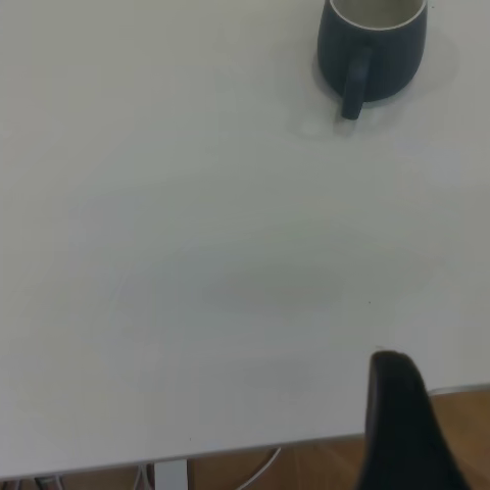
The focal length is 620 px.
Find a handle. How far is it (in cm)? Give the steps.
Location: (360, 61)
Edges: (349, 119), (362, 47)
Apparent size = sqrt((362 - 349)^2 + (119 - 47)^2) = 73 px
Physical size: about 6.0 cm
Depth = focal length * physical size / apparent size = 620 * 6.0 / 73 = 51.0 cm
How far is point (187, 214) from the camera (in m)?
0.49
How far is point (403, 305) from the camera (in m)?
0.46
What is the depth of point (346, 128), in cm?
52.3
